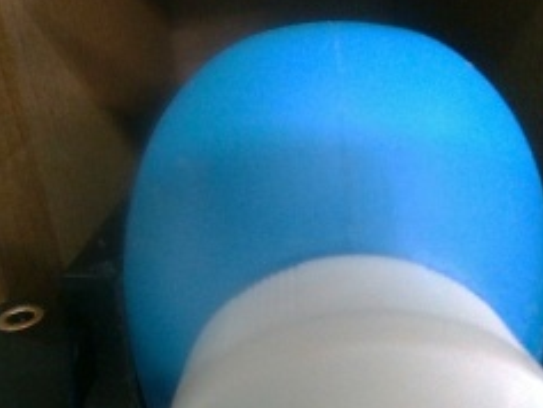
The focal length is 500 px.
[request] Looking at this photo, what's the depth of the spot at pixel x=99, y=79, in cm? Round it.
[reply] That's 11 cm.
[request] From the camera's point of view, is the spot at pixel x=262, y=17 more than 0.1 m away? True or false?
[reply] True
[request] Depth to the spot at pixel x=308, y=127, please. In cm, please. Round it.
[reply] I'd say 7 cm.
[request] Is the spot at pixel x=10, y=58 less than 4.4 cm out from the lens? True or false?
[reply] False
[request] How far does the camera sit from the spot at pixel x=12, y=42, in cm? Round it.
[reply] Approximately 8 cm.
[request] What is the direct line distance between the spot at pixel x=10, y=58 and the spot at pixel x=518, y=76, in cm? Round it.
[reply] It's about 9 cm.
